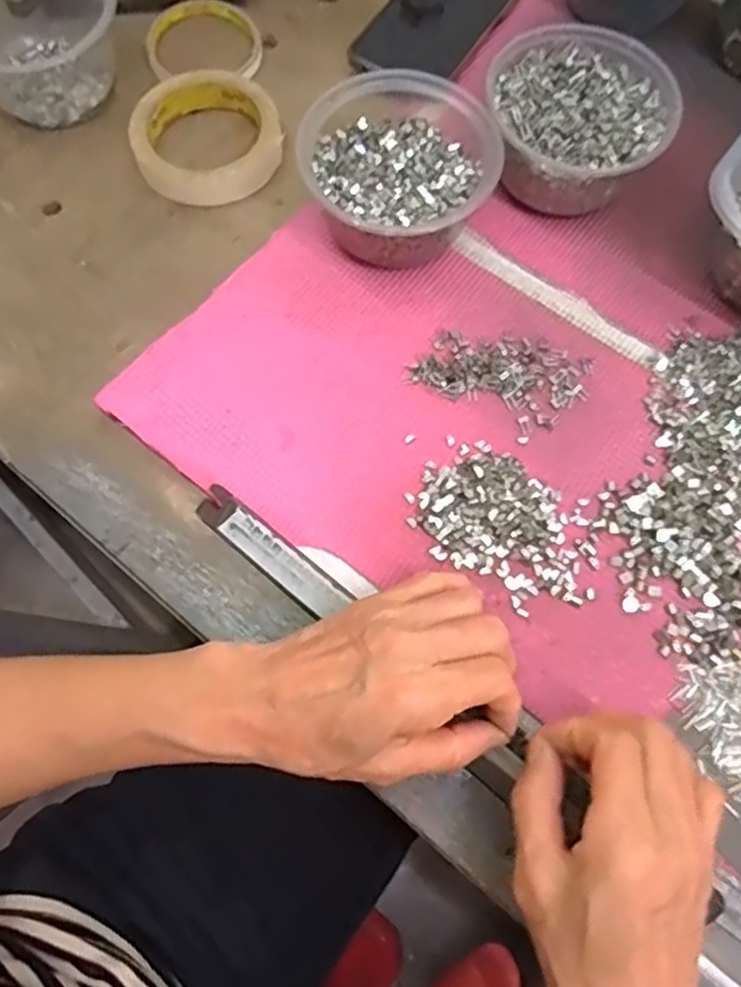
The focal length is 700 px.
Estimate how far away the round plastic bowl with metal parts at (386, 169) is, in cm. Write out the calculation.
Opposite edges: (296, 162), (504, 162)
Real size ~ 12.7 cm
Size in pixels = 504 - 296 = 208 px
Distance from the camera = focal length * real size / size in pixels = 700 * 12.7 / 208 = 42.7 cm
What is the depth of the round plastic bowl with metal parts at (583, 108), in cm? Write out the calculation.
Opposite edges: (487, 104), (683, 104)
Real size ~ 12.5 cm
Size in pixels = 683 - 487 = 196 px
Distance from the camera = focal length * real size / size in pixels = 700 * 12.5 / 196 = 44.6 cm
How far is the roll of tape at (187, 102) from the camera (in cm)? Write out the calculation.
Opposite edges: (128, 138), (284, 138)
Real size ~ 10.5 cm
Size in pixels = 284 - 128 = 156 px
Distance from the camera = focal length * real size / size in pixels = 700 * 10.5 / 156 = 47.1 cm
